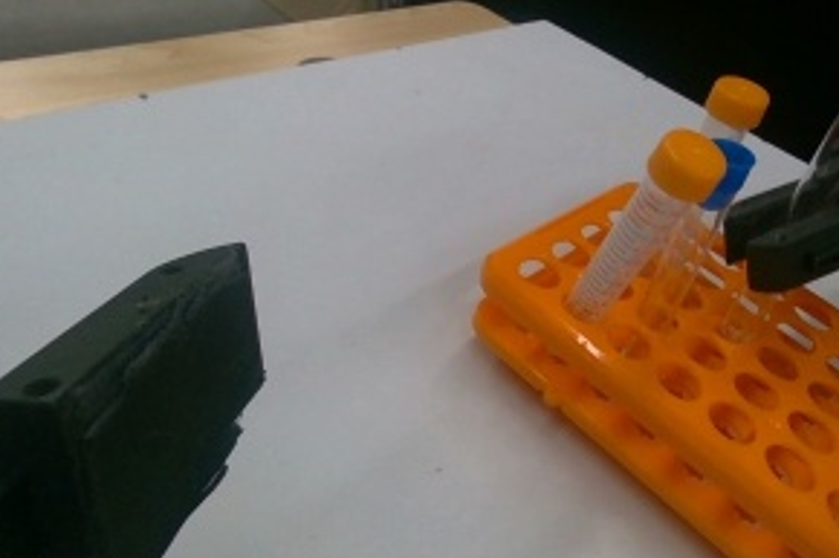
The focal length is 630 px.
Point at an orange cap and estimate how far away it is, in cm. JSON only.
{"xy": [687, 166], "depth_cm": 17.8}
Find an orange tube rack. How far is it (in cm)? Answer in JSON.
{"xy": [753, 429], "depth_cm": 21.7}
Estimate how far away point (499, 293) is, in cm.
24.8
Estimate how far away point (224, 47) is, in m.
0.473
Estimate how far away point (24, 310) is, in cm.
23.6
